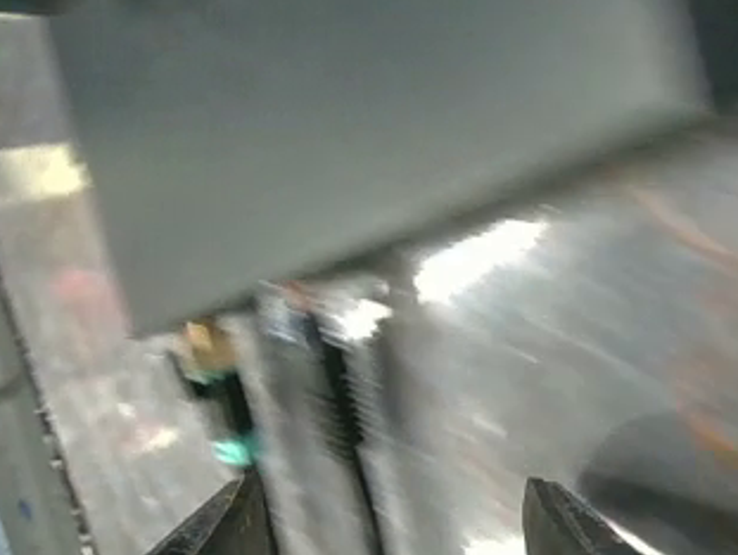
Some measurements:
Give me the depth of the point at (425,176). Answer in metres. 0.128 metres
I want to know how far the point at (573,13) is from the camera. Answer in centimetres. 10.5 centimetres
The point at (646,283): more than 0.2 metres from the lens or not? nope
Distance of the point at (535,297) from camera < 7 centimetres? nope
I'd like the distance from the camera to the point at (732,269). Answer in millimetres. 121 millimetres
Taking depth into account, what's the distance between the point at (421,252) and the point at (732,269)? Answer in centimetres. 6.3 centimetres
